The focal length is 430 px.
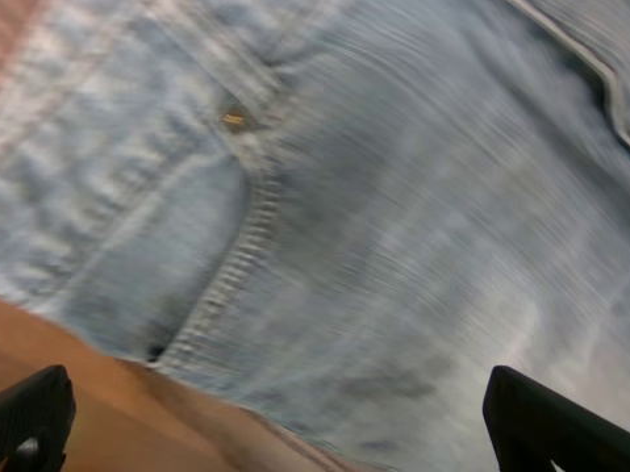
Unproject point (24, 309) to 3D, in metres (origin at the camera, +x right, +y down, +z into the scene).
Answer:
(-0.119, 0.030, 0.165)

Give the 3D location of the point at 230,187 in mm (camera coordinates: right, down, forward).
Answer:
(-32, -18, 159)

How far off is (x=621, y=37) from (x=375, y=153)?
9.9 centimetres

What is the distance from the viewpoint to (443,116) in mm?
164

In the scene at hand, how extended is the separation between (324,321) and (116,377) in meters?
0.101

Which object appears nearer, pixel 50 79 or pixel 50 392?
pixel 50 392

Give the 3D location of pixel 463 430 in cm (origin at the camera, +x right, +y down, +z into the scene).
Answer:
(9.0, 11.8, 26.5)

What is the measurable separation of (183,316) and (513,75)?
0.162 meters

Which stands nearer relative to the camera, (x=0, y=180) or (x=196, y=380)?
(x=0, y=180)

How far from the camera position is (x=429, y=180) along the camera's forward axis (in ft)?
0.578

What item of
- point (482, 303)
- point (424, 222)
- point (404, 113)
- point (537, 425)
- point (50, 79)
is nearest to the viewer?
point (537, 425)

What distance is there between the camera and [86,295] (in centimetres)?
16.7

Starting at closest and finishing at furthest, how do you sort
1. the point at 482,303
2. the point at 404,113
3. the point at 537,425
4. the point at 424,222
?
the point at 537,425 → the point at 404,113 → the point at 424,222 → the point at 482,303

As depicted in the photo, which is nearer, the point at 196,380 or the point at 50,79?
the point at 50,79

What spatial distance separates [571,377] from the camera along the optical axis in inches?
10.25

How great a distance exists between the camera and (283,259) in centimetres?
18.0

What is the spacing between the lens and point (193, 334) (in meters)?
0.188

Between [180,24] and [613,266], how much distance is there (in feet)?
0.742

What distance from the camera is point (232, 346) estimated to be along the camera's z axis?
196 mm

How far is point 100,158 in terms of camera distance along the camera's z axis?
0.471 feet

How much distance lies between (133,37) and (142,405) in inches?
6.53

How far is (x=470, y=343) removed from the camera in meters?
0.228
